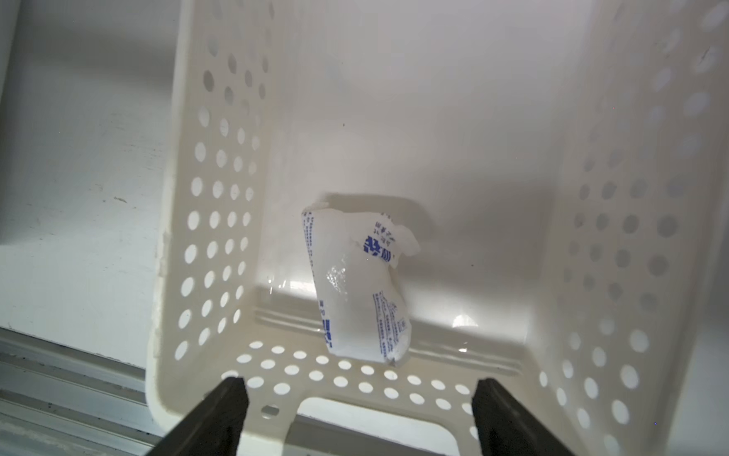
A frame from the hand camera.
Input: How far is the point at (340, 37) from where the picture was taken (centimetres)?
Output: ~18.4 centimetres.
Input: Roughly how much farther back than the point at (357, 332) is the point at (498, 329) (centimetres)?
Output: ~2.7 centimetres.
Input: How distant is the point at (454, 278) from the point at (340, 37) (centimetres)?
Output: ~16.5 centimetres.
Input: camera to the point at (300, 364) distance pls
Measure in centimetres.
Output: ~17.3 centimetres.
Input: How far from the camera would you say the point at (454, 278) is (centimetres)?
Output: ~18.7 centimetres.
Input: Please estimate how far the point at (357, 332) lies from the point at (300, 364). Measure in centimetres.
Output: ~4.6 centimetres.
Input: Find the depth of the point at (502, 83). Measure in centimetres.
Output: ~17.9 centimetres.
